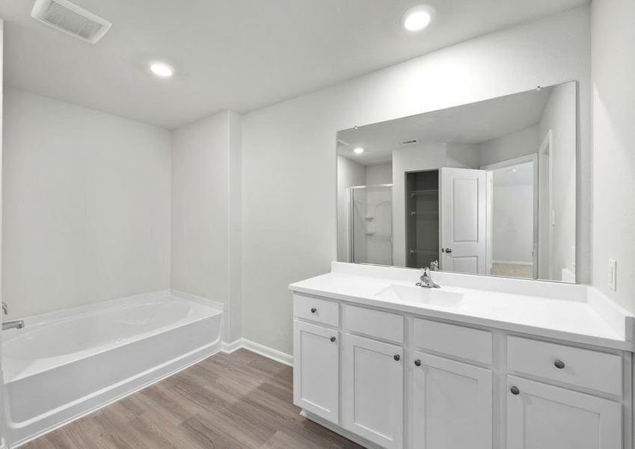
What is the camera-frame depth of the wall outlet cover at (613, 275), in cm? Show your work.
Opposite edges: (613, 259), (612, 290)
Real size across the view ≈ 13.6 cm
Size in pixels = √((613 - 612)² + (290 - 259)²) = 31 px
Focal length ≈ 280 px
Depth = focal length · real size / size in pixels = 280 · 13.6 / 31 = 122.8 cm
